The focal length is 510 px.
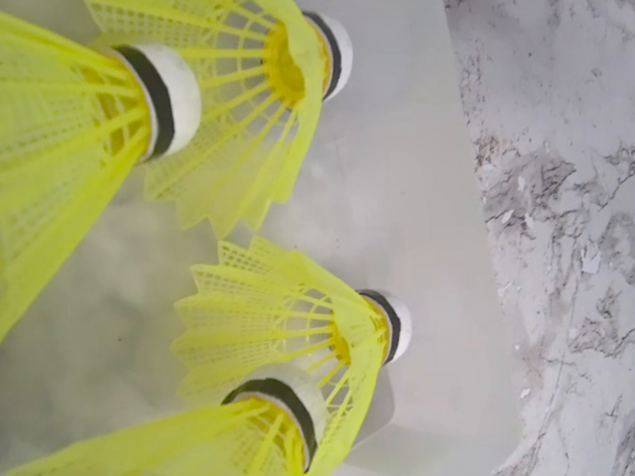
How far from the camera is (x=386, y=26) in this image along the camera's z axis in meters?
0.171

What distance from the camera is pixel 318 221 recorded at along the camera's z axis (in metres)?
0.190

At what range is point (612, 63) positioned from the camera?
35.8 centimetres

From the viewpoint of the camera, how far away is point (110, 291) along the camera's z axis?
14.1 cm

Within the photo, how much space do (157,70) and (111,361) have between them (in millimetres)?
72

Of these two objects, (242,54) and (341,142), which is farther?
(341,142)

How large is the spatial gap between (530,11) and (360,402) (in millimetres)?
246

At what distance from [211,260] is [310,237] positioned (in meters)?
0.040

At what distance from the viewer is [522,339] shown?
267 mm

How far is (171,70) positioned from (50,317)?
0.065 meters

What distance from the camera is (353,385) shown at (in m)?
0.132

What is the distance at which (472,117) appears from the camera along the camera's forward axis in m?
0.257

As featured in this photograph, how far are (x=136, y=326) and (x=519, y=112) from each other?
22.5 centimetres

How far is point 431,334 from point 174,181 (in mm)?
94

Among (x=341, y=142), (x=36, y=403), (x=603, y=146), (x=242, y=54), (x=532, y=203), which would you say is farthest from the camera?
(x=603, y=146)

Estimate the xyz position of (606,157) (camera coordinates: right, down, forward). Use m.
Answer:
(0.180, -0.044, 0.342)

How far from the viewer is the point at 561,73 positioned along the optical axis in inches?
12.41

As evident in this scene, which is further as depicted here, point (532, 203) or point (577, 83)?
point (577, 83)

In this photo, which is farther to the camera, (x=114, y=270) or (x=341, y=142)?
(x=341, y=142)

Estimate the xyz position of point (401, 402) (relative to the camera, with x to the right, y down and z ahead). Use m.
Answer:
(0.031, 0.057, 0.186)

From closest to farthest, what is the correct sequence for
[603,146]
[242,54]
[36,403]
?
[36,403]
[242,54]
[603,146]

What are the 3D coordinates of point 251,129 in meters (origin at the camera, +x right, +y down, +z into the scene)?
(-0.020, -0.028, 0.157)

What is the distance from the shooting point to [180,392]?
0.487 ft
